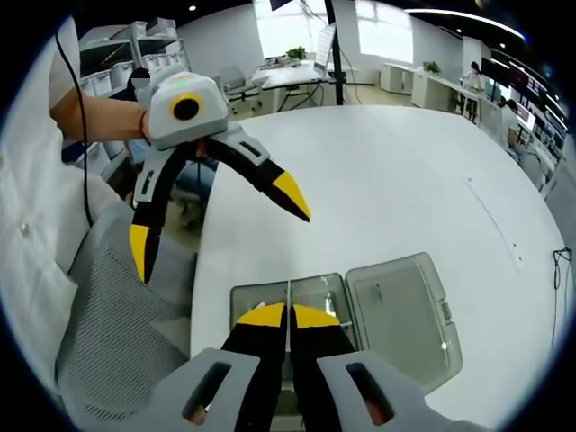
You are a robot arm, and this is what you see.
The photo places the spot at pixel column 225, row 238 at a depth of 28 centimetres.
The distance of the spot at pixel column 225, row 238 from the box located at column 253, row 300 is about 12 centimetres.
From the lens, the box located at column 253, row 300 is about 19 centimetres away.
The camera sees the spot at pixel column 137, row 134 at a depth of 18 centimetres.
distance from the spot at pixel column 137, row 134 to the spot at pixel column 290, row 67 is roughly 277 centimetres
